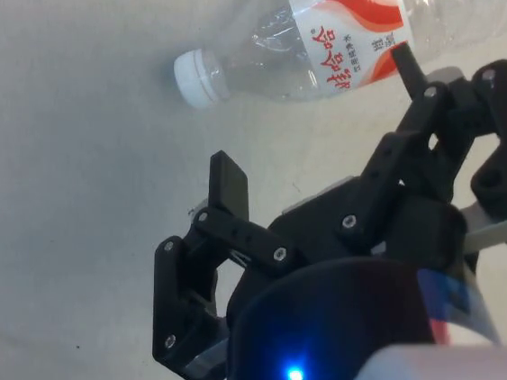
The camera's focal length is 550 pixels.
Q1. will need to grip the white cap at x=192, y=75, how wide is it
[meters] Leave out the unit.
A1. 0.018

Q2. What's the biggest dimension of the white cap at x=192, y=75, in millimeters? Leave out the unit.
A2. 31

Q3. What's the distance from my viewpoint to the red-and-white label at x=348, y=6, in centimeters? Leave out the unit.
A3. 25.5

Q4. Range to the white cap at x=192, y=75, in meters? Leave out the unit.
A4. 0.293

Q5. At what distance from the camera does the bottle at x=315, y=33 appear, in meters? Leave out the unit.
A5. 0.262

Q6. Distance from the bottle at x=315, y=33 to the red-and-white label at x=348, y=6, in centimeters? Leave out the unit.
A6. 1.9

